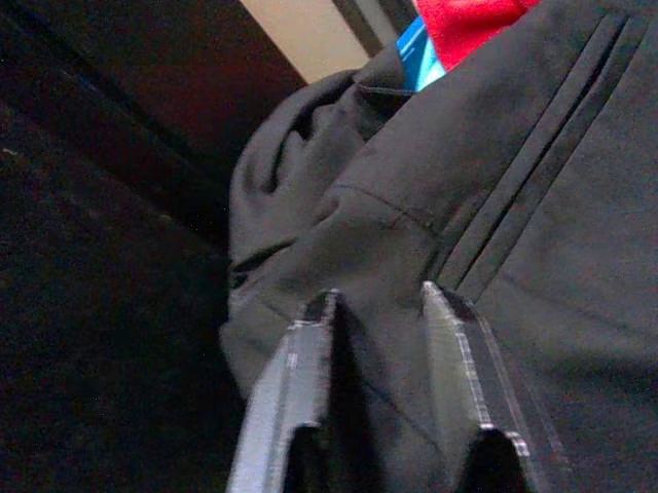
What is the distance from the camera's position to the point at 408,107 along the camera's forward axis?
12.8 centimetres

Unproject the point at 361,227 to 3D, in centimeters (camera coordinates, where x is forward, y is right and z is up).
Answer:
(11.2, 0.8, 0.6)

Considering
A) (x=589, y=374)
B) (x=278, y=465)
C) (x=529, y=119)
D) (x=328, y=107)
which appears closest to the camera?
(x=278, y=465)

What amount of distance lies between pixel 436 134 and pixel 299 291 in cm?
5.8

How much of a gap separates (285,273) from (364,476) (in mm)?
54

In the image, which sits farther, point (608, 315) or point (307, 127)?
point (307, 127)

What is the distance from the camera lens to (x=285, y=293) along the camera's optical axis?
11.7cm

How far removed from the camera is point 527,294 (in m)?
0.102

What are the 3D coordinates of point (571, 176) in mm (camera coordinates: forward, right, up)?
(112, 64, 20)

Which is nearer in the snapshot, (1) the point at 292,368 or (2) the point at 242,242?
(1) the point at 292,368

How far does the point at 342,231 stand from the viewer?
0.113 metres

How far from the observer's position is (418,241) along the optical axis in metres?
0.111

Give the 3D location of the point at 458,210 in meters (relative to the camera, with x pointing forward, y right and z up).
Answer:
(0.113, 0.034, 0.010)

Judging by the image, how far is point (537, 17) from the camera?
0.131 metres

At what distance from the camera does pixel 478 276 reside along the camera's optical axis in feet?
0.352

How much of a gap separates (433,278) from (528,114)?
57 mm

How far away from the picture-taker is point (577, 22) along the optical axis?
0.129 meters

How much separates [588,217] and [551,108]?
0.034m

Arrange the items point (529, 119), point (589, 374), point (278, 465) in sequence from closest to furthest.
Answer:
point (278, 465)
point (589, 374)
point (529, 119)

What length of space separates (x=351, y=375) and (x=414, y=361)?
15 millimetres

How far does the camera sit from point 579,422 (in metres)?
0.085

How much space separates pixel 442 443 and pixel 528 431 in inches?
0.94

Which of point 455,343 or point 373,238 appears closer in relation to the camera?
point 455,343
